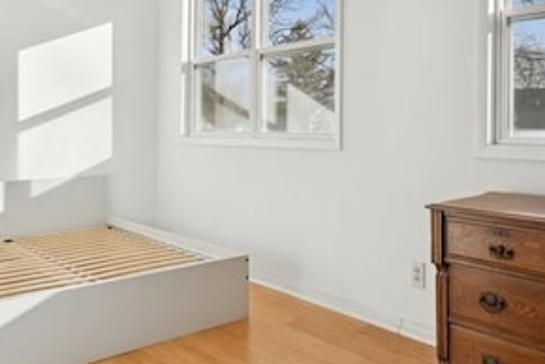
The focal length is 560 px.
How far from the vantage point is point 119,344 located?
2857mm

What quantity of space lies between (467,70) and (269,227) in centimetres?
179

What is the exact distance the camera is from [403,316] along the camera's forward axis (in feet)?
9.44

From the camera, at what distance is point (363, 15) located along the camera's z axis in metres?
3.02

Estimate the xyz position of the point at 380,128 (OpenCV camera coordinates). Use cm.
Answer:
(59, -29, 297)

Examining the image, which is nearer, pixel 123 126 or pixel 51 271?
pixel 51 271

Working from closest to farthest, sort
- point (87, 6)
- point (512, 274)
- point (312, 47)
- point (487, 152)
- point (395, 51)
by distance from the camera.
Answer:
point (512, 274)
point (487, 152)
point (395, 51)
point (312, 47)
point (87, 6)

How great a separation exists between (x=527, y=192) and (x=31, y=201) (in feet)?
11.4

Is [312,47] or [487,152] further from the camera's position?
[312,47]

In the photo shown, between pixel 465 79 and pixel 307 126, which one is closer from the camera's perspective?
pixel 465 79

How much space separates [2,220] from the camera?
14.0 feet

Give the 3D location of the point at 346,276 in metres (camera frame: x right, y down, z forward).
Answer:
(0.44, 0.53, 3.22)

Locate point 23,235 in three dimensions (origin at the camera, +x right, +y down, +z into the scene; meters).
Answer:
(-1.68, 0.35, 4.36)

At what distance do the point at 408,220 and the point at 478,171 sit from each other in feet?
1.62

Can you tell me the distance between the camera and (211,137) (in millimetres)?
4393

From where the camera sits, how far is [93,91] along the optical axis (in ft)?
15.3

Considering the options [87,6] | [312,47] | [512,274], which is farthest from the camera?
[87,6]

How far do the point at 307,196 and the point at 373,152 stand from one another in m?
0.61

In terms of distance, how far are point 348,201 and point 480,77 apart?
1.08 m

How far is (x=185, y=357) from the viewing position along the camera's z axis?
2.78 meters

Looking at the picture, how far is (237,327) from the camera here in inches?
123

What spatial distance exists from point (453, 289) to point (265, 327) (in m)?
1.29

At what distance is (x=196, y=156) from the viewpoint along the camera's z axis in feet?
14.9
